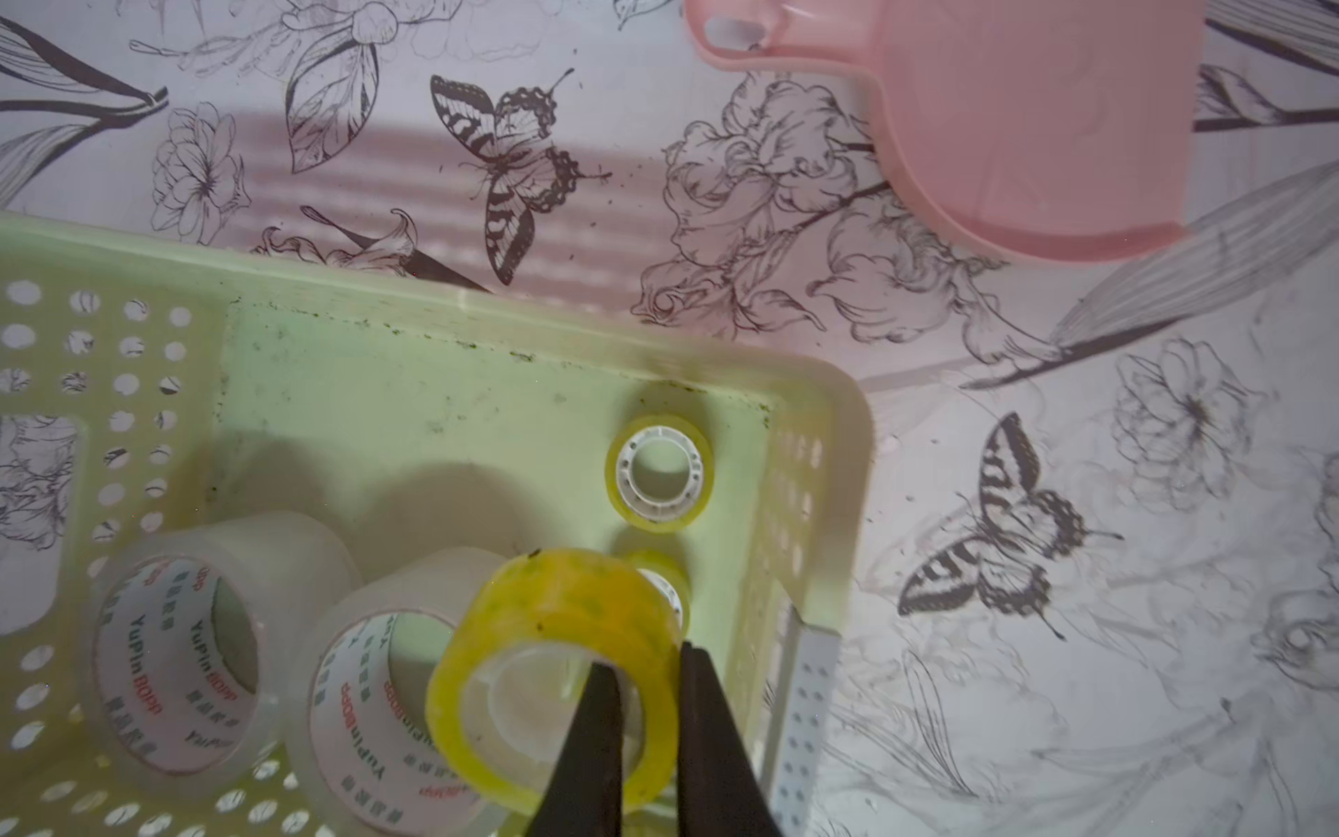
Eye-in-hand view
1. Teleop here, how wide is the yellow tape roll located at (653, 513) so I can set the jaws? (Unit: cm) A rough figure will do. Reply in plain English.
That'd be about 4 cm.
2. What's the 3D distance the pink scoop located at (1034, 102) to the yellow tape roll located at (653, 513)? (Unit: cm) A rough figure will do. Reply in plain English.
22 cm
